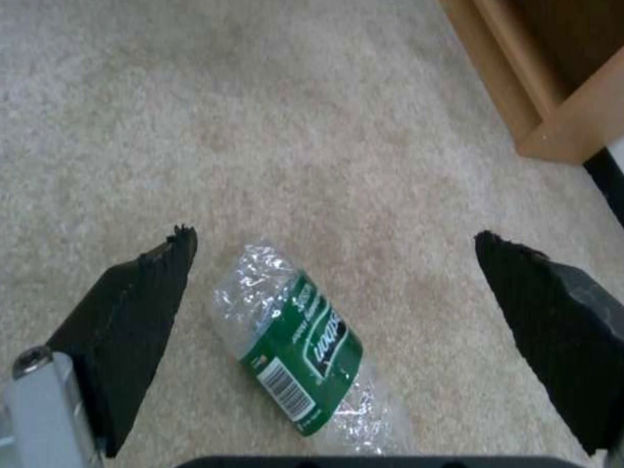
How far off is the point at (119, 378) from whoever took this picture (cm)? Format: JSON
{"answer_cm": 7}
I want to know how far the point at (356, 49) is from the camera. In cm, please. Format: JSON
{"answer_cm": 49}
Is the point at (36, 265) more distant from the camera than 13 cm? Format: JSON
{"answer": true}
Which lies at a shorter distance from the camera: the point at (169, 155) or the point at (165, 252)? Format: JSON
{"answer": "point at (165, 252)"}
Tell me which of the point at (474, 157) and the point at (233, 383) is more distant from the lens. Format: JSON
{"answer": "point at (474, 157)"}
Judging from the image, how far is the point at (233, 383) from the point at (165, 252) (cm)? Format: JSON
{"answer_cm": 14}
